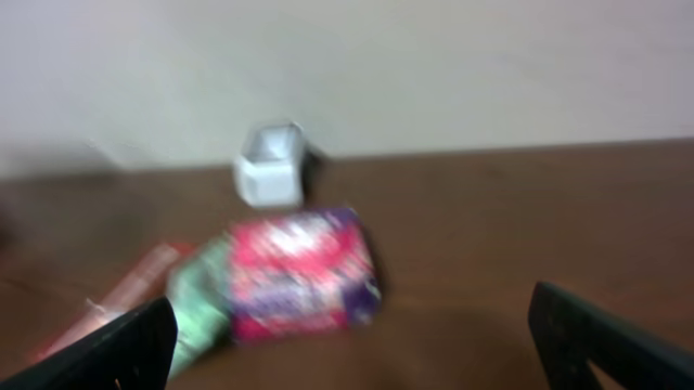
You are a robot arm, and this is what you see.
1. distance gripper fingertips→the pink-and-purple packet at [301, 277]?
Roughly 20.5 centimeters.
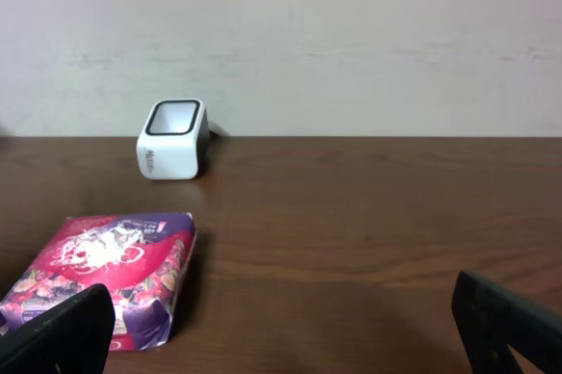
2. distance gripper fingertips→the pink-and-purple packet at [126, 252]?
Roughly 22.5 centimeters.
